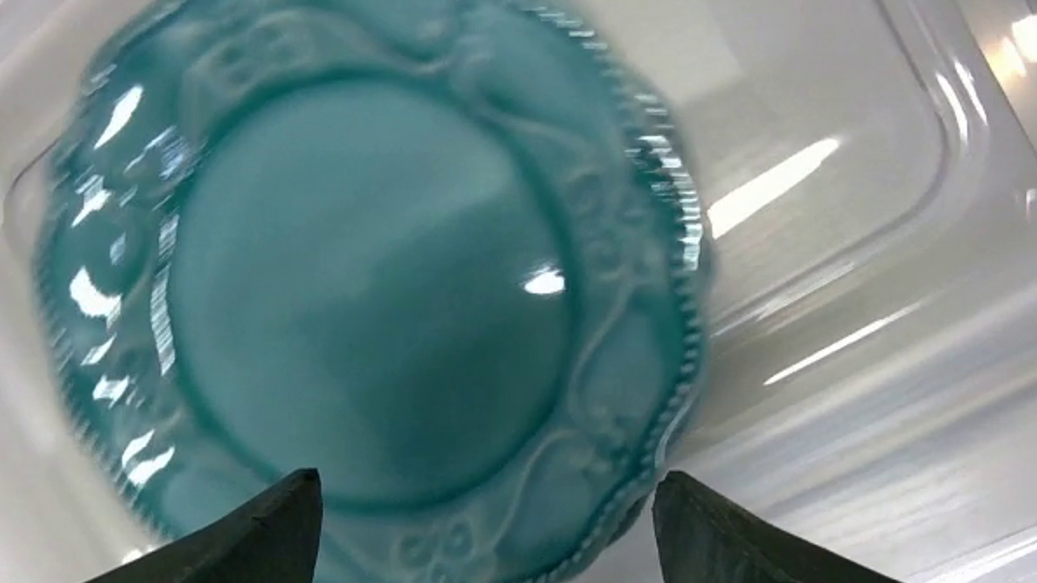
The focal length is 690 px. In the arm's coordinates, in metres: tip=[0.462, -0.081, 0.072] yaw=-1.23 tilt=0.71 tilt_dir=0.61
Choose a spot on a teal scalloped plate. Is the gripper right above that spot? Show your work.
Teal scalloped plate: pixel (374, 281)
Going straight down, the gripper lands at: (539, 416)
Gap right in the picture ≈ -0.054 m
Gap up in the picture ≈ 0.042 m
Picture right, in the arm's axes = (cos(yaw), sin(yaw)) = (cos(-1.23), sin(-1.23)) = (0.334, -0.942)
Picture up, in the arm's axes = (-sin(yaw), cos(yaw)) = (0.942, 0.334)
Move = gap right · picture right + gap up · picture up = -0.054 · (0.334, -0.942) + 0.042 · (0.942, 0.334) = (0.022, 0.065) m
Goal = tip + move = (0.462, -0.081) + (0.022, 0.065) = (0.484, -0.016) m
Length of the move = √(0.022² + 0.065²) = 0.069 m
Lined up (within 0.02 m)? 0.069 ≥ 0.02, so no
